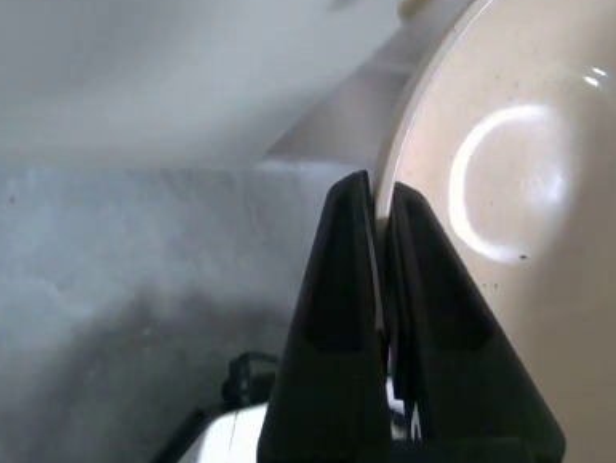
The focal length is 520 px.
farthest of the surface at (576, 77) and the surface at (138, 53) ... The surface at (138, 53).
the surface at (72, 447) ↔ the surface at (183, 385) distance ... 16 centimetres.
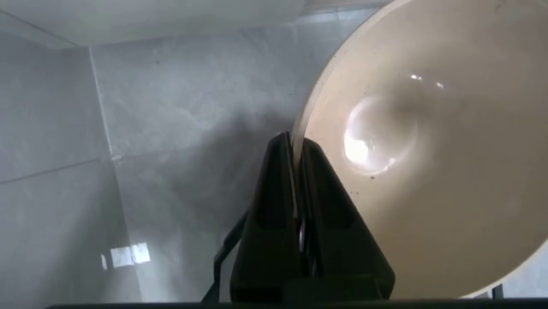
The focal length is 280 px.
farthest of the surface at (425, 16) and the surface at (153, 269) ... The surface at (153, 269).
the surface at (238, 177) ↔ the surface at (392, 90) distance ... 55 centimetres.
